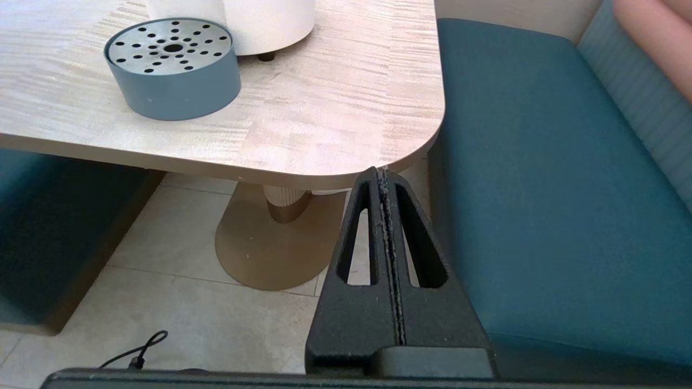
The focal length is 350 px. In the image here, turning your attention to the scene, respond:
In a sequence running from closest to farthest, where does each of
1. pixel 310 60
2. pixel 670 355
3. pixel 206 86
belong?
pixel 206 86 < pixel 310 60 < pixel 670 355

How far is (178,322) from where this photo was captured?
942 mm

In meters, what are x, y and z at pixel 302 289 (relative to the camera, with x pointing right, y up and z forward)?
(-0.128, -0.278, 1.015)

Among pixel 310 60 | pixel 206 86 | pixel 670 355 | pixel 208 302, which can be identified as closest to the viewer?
pixel 206 86

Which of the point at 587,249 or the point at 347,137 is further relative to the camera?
the point at 587,249

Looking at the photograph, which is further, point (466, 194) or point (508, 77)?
point (508, 77)

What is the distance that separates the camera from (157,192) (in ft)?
4.034

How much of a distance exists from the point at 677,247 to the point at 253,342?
97.0cm

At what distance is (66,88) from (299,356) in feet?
2.536

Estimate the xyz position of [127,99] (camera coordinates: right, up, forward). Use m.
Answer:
(-0.217, 0.094, 0.344)

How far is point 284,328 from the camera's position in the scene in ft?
3.097

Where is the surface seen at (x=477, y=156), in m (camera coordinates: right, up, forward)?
(0.303, 0.088, 0.807)

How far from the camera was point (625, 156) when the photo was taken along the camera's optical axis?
832mm

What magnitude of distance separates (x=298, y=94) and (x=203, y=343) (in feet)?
2.593

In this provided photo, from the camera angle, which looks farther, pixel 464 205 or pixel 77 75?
pixel 464 205

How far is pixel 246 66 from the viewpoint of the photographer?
42.2cm

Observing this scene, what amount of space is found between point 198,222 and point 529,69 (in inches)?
45.83

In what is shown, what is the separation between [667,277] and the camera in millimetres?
630

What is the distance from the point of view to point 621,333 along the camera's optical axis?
0.564 meters

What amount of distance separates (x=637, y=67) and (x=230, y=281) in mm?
1328

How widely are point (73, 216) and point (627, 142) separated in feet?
4.576

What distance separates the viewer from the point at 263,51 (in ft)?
1.357

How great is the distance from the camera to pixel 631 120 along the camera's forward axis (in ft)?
3.241
